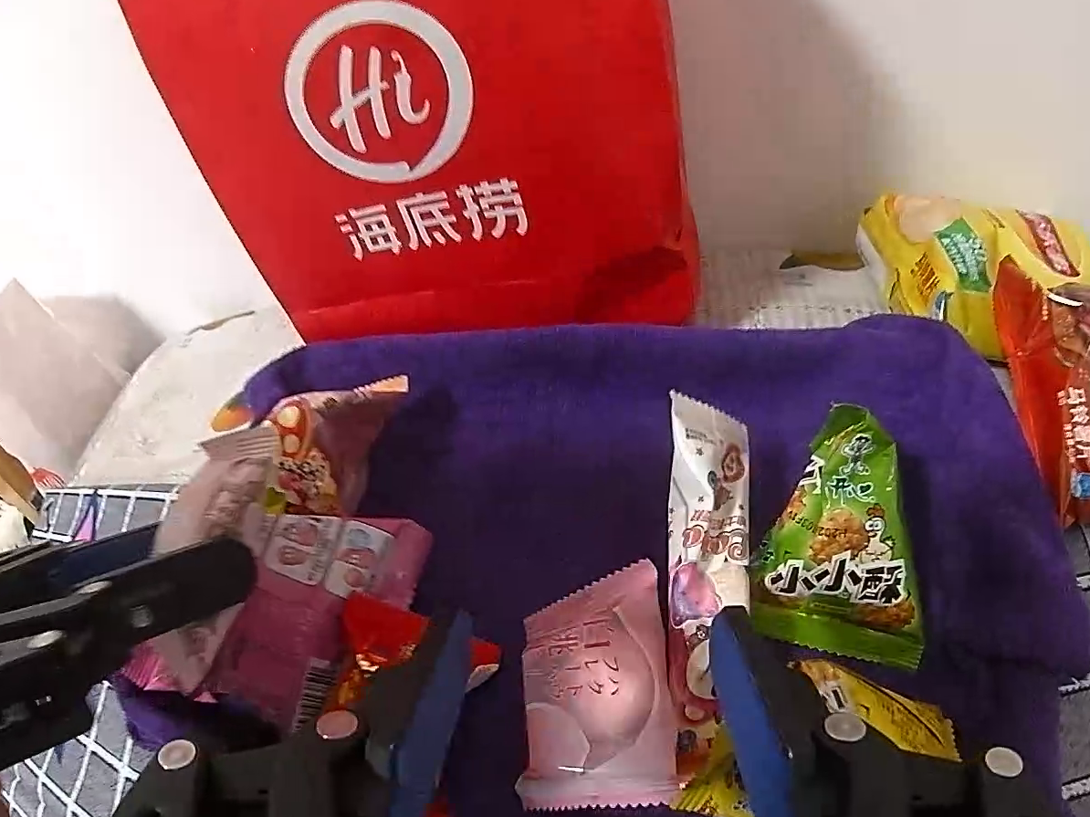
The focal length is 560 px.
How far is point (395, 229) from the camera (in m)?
0.228
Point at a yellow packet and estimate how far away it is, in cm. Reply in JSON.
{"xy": [932, 251], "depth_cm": 22.1}
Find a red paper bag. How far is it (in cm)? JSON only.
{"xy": [414, 74], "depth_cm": 16.4}
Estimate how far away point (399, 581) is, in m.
0.189
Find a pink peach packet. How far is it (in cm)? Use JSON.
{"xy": [597, 700], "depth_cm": 15.2}
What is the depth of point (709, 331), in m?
0.226
